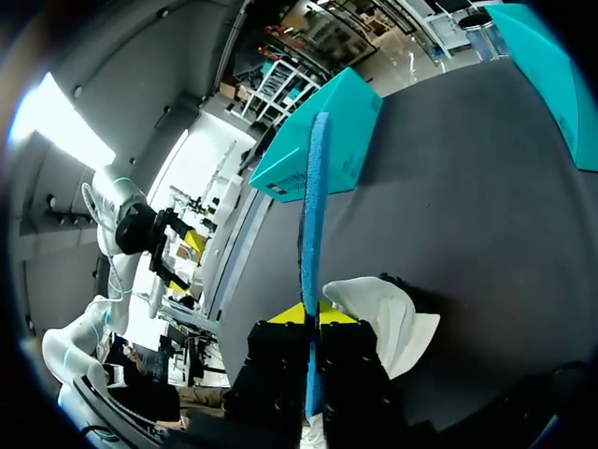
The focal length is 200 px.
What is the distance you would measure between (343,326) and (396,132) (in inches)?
15.26

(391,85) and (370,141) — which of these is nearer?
(370,141)

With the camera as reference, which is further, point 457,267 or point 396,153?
point 396,153

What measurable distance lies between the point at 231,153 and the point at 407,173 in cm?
480.6

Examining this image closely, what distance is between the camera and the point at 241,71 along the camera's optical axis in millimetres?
2388

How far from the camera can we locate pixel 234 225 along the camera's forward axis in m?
1.372

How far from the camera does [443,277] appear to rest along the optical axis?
17.9cm

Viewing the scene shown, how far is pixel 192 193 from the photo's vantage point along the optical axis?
3856mm

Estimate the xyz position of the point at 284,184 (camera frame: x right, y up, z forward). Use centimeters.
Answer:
(-7.7, 11.9, 50.2)

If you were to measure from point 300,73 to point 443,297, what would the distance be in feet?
11.274

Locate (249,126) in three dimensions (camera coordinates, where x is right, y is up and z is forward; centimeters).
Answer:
(-151.8, 246.0, 403.6)

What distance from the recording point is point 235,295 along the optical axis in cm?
70.4

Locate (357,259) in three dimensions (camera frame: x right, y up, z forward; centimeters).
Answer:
(6.8, -4.6, 29.9)

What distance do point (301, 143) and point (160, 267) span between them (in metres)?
0.624

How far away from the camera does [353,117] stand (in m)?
0.366

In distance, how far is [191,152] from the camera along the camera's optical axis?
375.7 centimetres

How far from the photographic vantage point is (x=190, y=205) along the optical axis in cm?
134.7

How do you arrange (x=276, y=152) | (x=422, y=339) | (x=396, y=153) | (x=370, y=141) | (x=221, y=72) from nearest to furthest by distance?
(x=422, y=339)
(x=396, y=153)
(x=370, y=141)
(x=276, y=152)
(x=221, y=72)

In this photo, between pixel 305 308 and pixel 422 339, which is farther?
pixel 422 339

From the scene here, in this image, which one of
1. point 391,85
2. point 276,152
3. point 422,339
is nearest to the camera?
point 422,339

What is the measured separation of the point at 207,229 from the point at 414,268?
4422mm

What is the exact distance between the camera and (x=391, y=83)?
2018 millimetres

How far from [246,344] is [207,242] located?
13.305 feet
